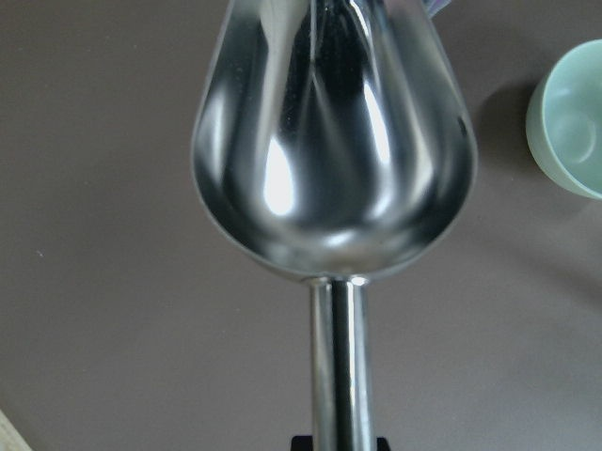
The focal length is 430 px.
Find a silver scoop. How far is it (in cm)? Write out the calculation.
Pixel: (335, 149)
Edge pixels: (217, 225), (448, 225)
Apparent size = 448 - 217 = 231 px
True size ≈ 7.2 cm
Depth = focal length · true size / apparent size = 430 · 7.2 / 231 = 13.4 cm
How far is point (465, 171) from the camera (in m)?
0.143
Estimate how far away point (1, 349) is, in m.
0.330
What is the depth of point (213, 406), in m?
0.347
